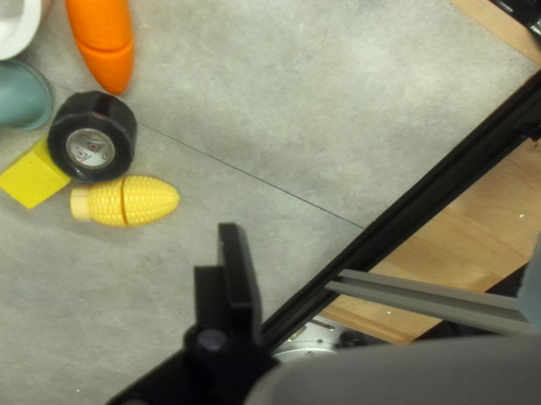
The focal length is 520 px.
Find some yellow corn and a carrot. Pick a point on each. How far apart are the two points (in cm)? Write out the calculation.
Yellow corn: pixel (126, 201), depth ≈ 36.2 cm
Carrot: pixel (101, 29), depth ≈ 28.0 cm
Offset in the image plane ≈ 8.9 cm
Depth offset = 36.2 - 28.0 = 8.2 cm
Straight-line distance = sqrt(offset in the image plane^2 + depth offset^2) = sqrt(8.9^2 + 8.2^2) = 12.1 cm
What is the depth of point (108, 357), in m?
0.56
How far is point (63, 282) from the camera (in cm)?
47.3
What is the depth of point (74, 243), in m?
0.44
